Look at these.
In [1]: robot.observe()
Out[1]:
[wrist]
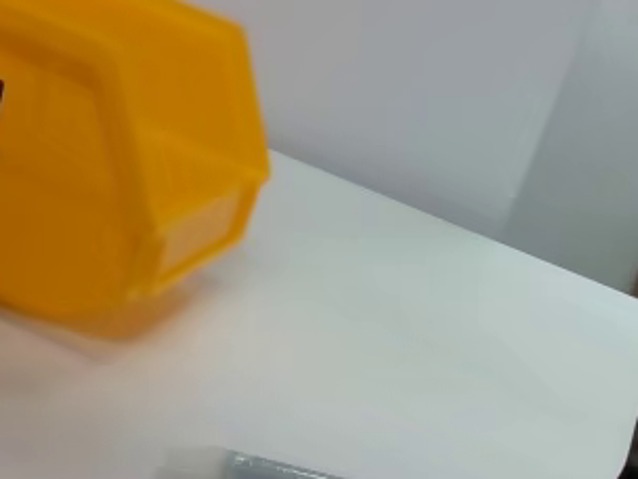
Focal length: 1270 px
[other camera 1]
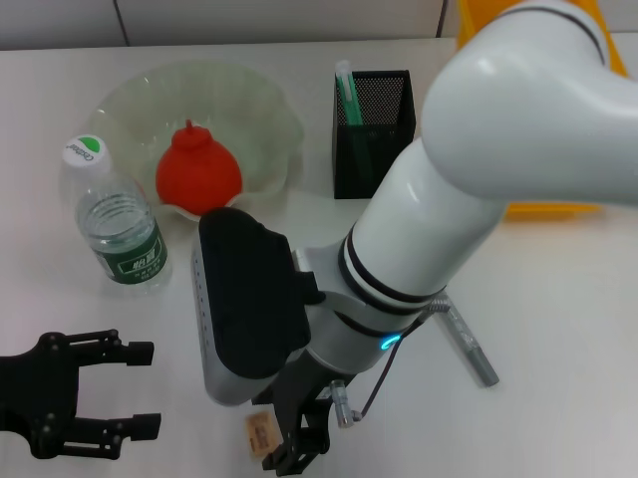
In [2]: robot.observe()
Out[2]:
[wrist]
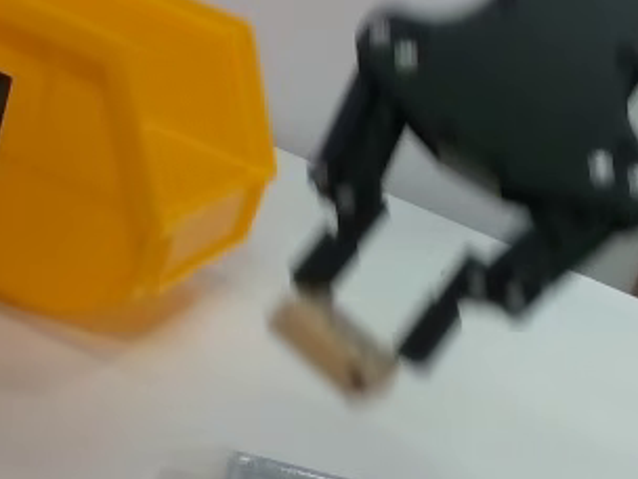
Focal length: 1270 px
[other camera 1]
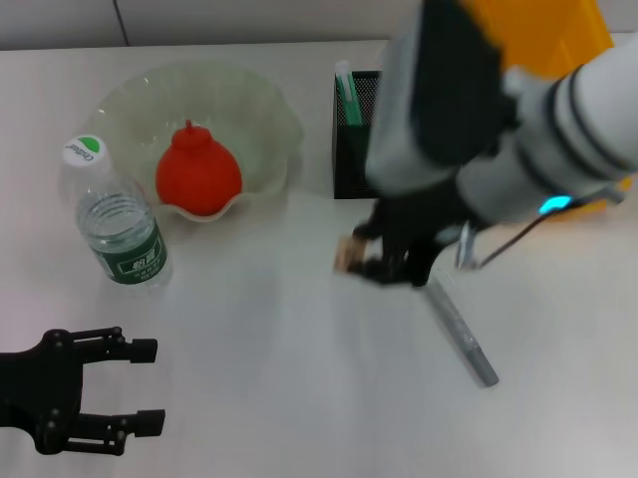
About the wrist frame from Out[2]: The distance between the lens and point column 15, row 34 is 47.1 centimeters.
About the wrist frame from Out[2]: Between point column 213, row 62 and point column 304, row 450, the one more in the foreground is point column 304, row 450.
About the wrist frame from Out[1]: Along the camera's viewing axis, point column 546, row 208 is 260.9 centimeters out.
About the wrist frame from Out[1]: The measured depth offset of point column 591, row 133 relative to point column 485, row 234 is 165.7 centimeters.
